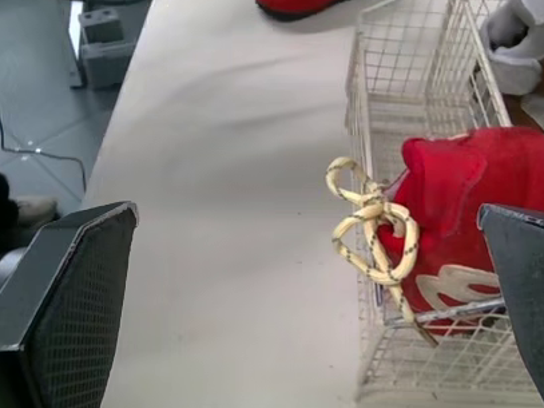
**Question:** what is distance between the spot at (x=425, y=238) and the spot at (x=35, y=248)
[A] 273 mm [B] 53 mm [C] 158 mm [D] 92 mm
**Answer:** C

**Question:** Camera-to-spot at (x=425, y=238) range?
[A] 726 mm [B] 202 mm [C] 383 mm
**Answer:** B

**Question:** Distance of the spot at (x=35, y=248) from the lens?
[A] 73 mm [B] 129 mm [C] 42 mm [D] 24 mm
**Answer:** A

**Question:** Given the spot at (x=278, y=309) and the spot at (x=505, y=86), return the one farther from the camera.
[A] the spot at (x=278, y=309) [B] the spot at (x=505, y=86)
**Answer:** A

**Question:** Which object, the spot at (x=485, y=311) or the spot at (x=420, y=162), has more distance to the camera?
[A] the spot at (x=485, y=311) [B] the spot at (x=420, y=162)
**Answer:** A

